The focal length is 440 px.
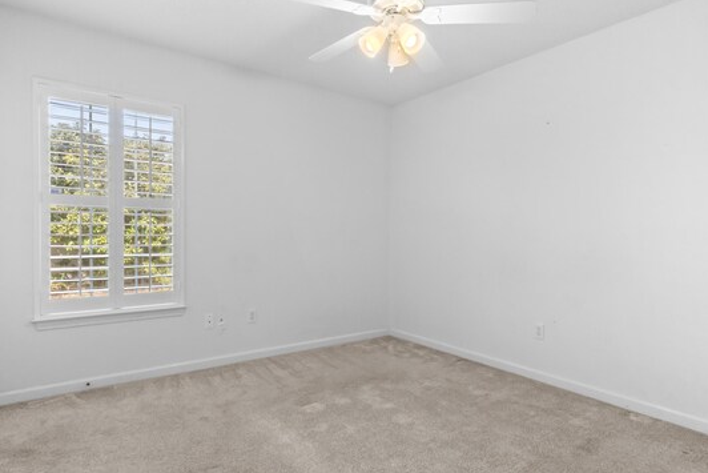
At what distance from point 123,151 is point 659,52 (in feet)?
12.0

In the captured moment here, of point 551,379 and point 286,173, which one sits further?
point 286,173

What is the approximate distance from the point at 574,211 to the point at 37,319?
3.78 meters

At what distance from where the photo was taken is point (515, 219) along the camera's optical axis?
365 centimetres

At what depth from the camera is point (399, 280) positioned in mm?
4728

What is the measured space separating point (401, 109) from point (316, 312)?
230 cm

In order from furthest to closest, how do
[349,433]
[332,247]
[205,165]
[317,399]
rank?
[332,247]
[205,165]
[317,399]
[349,433]

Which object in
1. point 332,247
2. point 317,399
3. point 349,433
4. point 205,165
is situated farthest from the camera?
point 332,247

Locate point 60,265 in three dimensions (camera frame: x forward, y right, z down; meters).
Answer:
(2.92, -1.98, 0.20)

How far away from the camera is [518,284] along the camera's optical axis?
142 inches

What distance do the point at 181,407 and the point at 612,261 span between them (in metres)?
3.00

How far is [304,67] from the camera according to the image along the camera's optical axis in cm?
375

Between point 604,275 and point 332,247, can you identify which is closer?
point 604,275

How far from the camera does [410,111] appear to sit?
15.1ft

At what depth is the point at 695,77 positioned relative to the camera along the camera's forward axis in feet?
8.75

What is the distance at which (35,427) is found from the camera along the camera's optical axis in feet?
8.02

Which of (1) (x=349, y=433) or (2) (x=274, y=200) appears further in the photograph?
(2) (x=274, y=200)

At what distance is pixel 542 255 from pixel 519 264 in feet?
0.69

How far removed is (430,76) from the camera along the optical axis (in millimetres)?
3941

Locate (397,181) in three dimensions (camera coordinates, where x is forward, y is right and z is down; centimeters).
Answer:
(475, 46, -59)

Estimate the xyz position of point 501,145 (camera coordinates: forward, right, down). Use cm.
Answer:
(375, 123, -76)

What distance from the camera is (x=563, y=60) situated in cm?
329

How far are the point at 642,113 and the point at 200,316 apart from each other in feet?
11.4
